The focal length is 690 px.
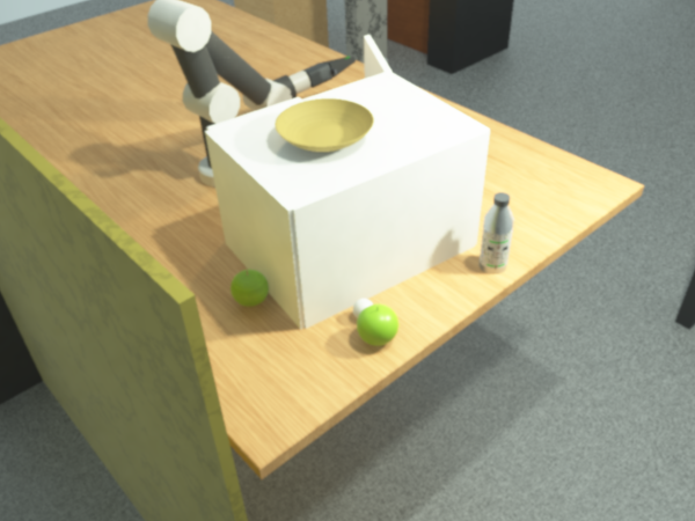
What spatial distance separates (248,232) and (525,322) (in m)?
1.491

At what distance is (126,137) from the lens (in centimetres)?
184.1

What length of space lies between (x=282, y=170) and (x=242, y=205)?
0.439ft

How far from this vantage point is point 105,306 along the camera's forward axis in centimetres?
105.6

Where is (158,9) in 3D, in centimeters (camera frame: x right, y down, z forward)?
(-37.8, -50.1, 138.4)

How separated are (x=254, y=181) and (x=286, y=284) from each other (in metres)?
0.195

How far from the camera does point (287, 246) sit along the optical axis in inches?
45.89

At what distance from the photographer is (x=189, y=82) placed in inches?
58.65

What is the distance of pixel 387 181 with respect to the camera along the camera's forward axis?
1.191 metres

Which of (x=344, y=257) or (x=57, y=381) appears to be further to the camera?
(x=57, y=381)

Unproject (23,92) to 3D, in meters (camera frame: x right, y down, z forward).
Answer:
(-0.966, -0.503, 2.068)

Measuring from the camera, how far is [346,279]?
126.9 cm

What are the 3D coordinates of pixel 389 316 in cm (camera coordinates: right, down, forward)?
(7.3, 9.7, 120.5)

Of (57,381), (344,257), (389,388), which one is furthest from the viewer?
(389,388)

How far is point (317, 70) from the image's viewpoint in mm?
1807

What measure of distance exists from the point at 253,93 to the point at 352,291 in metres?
0.655

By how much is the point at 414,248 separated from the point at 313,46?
3.828 ft

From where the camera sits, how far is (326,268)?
1.220 meters

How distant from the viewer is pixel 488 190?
1.600m

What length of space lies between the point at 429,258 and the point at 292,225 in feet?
1.184

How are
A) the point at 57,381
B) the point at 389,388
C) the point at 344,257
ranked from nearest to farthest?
the point at 344,257 < the point at 57,381 < the point at 389,388
